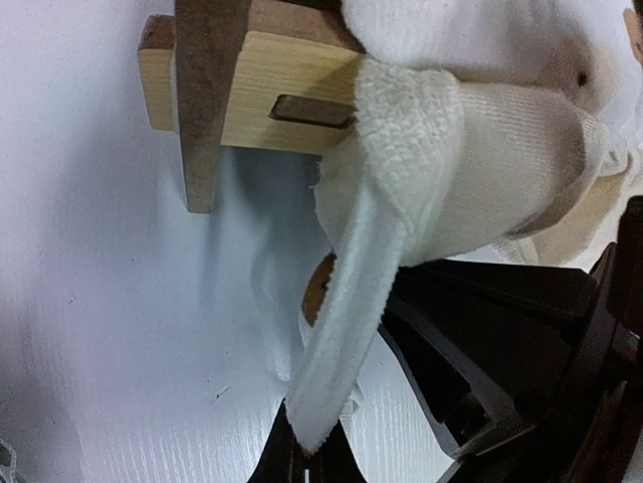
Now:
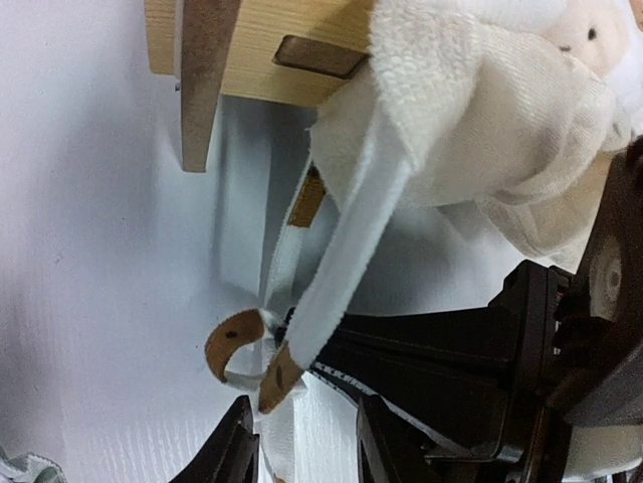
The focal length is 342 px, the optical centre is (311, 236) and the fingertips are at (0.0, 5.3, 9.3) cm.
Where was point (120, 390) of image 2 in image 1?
[136, 423]
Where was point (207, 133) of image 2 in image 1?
[209, 184]
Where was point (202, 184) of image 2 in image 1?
[207, 223]
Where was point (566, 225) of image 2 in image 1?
[566, 245]
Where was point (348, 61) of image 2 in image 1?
[343, 113]
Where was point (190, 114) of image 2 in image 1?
[192, 169]
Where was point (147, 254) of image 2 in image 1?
[157, 293]
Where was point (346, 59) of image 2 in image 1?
[341, 112]
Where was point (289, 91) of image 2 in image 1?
[288, 140]
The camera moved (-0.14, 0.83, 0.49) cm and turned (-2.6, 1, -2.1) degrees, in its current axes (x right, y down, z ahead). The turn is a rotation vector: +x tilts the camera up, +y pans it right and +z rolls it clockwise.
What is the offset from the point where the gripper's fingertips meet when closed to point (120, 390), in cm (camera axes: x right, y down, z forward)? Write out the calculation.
Match in image 1: (136, 423)
Lens distortion: too large to triangulate
Estimated depth ≈ 11.3 cm
Right of the camera ≈ -7.7 cm
Down from the camera ≈ 6.2 cm
From the fingertips = (right, down, depth) - fingertips = (-7.7, 6.2, 11.3) - (0.0, 5.3, 9.3) = (-7.7, 0.9, 2.0) cm
Would closing now pinch that exact spot? no
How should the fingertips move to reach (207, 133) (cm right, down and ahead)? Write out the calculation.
Match in image 1: (209, 184)
Lens distortion: too large to triangulate
Estimated depth ≈ 9.4 cm
Right of the camera ≈ -3.1 cm
Down from the camera ≈ -3.0 cm
From the fingertips = (right, down, depth) - fingertips = (-3.1, -3.0, 9.4) - (0.0, 5.3, 9.3) = (-3.1, -8.3, 0.1) cm
Would closing now pinch that exact spot? no
